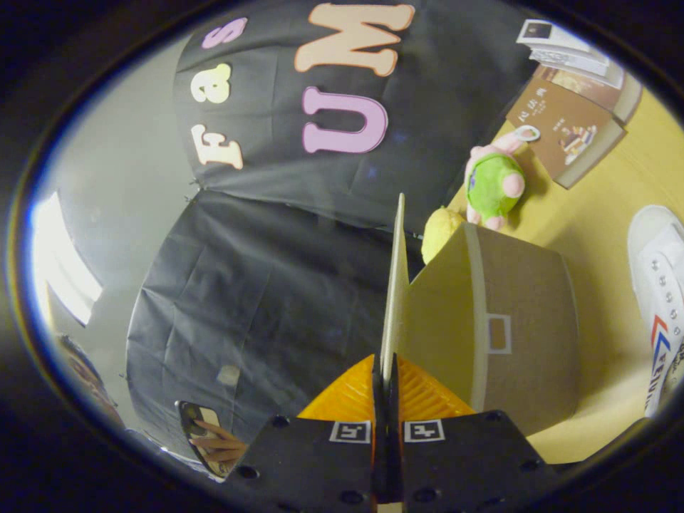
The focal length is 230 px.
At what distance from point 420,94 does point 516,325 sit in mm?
721

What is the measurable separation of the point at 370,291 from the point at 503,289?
0.735 m

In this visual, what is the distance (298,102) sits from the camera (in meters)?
0.630

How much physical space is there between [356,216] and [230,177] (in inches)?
27.95

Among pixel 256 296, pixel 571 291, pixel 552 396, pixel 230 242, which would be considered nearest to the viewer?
pixel 552 396

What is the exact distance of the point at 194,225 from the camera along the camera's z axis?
105.6 centimetres

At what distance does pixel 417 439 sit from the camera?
0.169ft

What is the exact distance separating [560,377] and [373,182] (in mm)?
894

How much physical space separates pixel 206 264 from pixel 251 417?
749 millimetres

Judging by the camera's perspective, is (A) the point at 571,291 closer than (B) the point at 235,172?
Yes

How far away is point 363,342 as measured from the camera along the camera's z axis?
2.582ft

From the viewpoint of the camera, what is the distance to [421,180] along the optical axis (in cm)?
79.4

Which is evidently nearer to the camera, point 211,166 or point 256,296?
point 256,296

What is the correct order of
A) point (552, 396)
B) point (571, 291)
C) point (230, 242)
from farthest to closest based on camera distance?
point (230, 242) > point (571, 291) > point (552, 396)

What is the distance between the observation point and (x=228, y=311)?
838 mm

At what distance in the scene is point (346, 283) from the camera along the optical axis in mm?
905

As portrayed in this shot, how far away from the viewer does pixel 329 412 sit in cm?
7.9

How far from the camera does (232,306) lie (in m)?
0.849

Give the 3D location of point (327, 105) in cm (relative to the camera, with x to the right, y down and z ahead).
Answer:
(-8.0, -57.5, 62.9)

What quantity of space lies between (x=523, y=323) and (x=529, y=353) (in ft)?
0.110

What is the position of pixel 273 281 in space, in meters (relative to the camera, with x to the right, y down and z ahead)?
(-0.278, 0.109, 0.907)

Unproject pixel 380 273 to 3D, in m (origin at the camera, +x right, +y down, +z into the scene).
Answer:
(0.152, 0.077, 0.931)

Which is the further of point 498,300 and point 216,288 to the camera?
point 216,288
